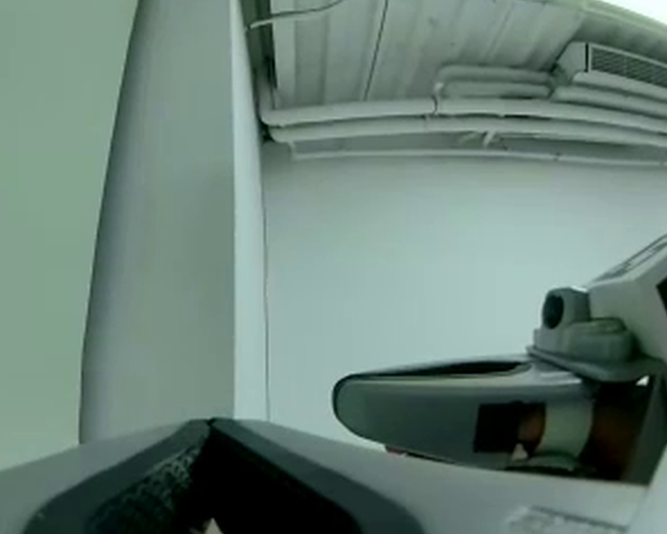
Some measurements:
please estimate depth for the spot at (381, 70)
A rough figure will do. about 2.0 meters
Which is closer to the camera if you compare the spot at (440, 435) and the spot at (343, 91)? the spot at (440, 435)
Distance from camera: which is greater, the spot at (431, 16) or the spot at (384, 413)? the spot at (431, 16)
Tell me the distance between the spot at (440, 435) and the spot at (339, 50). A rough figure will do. about 2.1 meters
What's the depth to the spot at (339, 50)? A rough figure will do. about 1.8 meters
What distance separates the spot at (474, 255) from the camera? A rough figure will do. about 2.2 meters
